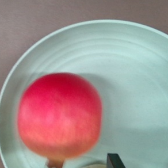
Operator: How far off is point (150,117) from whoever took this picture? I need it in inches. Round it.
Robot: 10
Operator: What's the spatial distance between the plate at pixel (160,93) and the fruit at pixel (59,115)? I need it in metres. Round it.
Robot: 0.12
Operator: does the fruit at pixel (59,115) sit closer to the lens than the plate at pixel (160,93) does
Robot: yes
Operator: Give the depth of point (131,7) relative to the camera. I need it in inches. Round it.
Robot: 9
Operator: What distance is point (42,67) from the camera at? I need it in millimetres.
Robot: 238
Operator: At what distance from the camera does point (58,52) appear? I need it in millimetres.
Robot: 233
